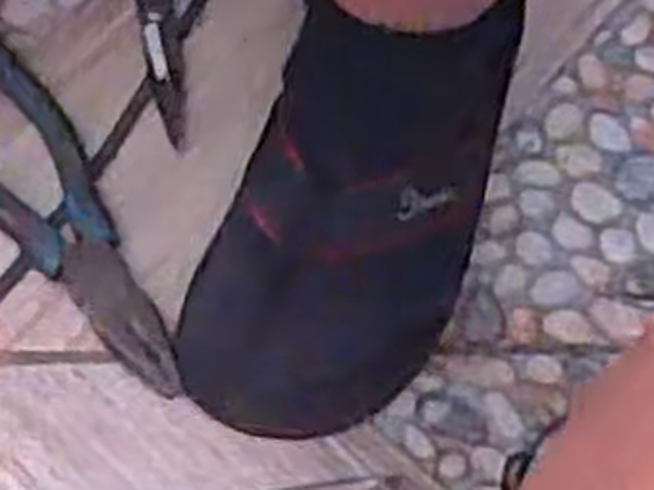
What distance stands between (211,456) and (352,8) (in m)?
0.20

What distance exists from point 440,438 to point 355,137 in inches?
5.26

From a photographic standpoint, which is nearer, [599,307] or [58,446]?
[58,446]

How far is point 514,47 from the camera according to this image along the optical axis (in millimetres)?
655

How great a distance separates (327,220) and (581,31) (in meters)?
0.19

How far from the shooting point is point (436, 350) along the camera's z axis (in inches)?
24.11

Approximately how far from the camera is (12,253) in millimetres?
603

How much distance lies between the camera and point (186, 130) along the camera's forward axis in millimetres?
634

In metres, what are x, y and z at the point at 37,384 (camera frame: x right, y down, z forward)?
(-0.124, 0.061, 0.583)

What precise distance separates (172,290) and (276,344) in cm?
6.2

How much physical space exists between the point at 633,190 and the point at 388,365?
152 mm

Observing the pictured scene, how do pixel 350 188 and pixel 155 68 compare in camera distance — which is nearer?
pixel 350 188

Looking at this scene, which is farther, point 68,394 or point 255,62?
point 255,62

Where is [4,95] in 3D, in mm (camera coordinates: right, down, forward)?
(-152, -70, 631)

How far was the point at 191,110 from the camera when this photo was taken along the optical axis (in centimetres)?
63.8

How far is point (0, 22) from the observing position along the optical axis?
2.138ft

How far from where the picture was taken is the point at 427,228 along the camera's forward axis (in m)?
0.59

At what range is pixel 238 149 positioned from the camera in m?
0.64

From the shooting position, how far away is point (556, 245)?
25.35 inches

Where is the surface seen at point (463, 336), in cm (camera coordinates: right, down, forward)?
(5.9, 4.0, 61.9)

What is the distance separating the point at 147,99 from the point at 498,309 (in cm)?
18.7
